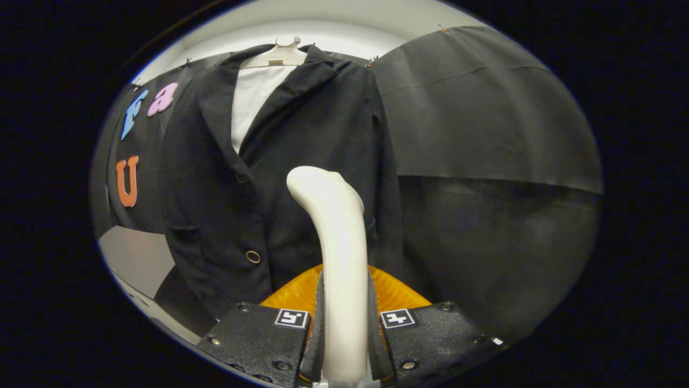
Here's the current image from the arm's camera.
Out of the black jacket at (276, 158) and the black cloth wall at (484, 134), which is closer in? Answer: the black jacket
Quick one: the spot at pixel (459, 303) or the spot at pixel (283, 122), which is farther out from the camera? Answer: the spot at pixel (459, 303)
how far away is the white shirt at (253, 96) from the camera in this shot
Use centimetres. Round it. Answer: 18 centimetres
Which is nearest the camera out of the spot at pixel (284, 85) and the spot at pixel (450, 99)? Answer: the spot at pixel (284, 85)
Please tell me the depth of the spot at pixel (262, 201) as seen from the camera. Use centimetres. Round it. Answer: 18 centimetres
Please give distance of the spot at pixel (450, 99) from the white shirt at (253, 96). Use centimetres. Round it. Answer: 50 centimetres
